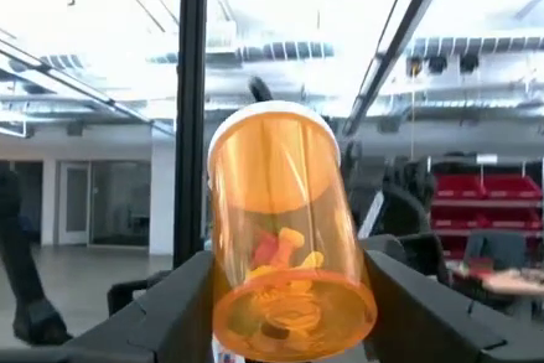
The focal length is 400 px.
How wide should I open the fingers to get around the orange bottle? 4 centimeters.
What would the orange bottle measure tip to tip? 7 centimeters.
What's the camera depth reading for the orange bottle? 9 centimeters.
